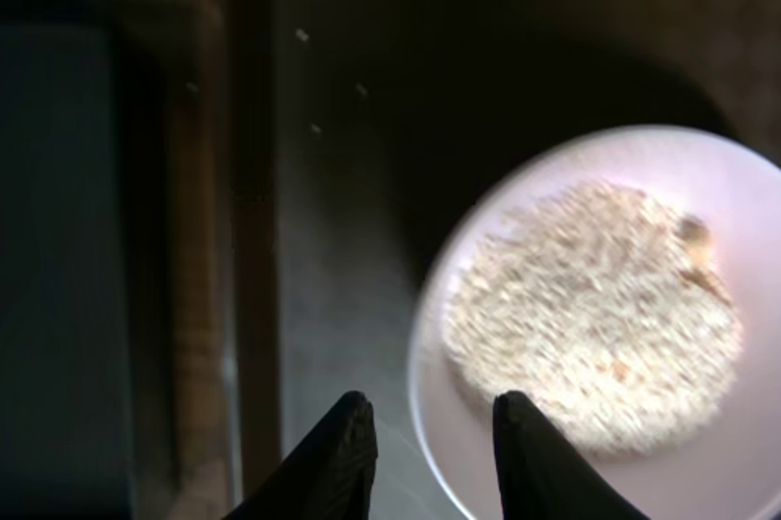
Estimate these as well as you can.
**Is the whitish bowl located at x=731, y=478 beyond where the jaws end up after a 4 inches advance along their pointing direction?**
Nope.

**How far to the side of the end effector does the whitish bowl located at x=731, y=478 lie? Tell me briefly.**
3.8 inches right, roughly.

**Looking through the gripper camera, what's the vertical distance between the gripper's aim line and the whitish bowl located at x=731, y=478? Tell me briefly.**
A correction of 2.6 inches down.

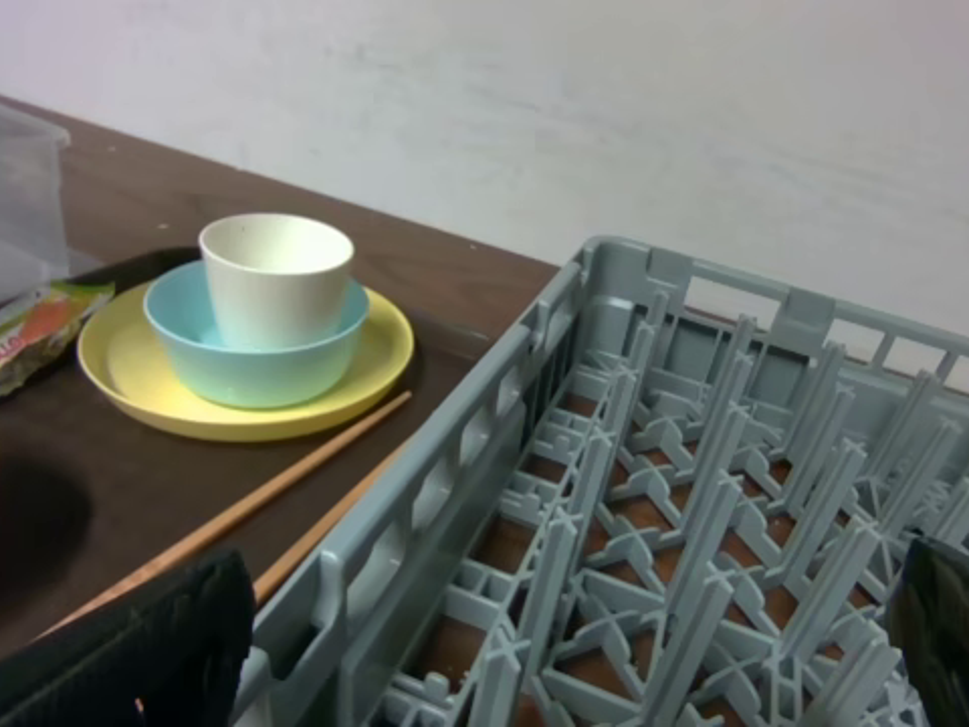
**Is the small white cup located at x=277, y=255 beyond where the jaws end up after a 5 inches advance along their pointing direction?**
Yep.

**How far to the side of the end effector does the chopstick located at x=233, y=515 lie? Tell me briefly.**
5.9 inches left, roughly.

